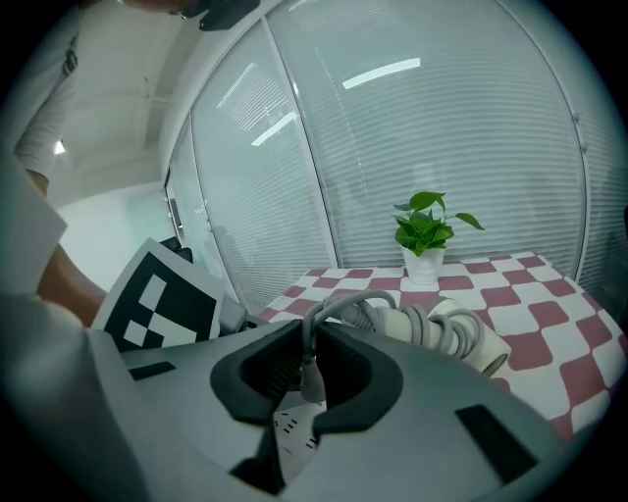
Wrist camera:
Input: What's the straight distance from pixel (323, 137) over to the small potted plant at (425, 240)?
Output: approximately 491 mm
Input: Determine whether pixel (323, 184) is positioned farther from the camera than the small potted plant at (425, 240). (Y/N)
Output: Y
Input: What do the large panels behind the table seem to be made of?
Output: They seem to be made of glass, with blinds showing through.
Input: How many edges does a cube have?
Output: A cube has twelve edges.
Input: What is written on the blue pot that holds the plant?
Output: The pot is white, not blue.
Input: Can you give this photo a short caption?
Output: A gripper works near a coiled grey cord on a checked tablecloth, beside a leafy plant.
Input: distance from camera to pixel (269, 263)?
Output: approximately 865 mm
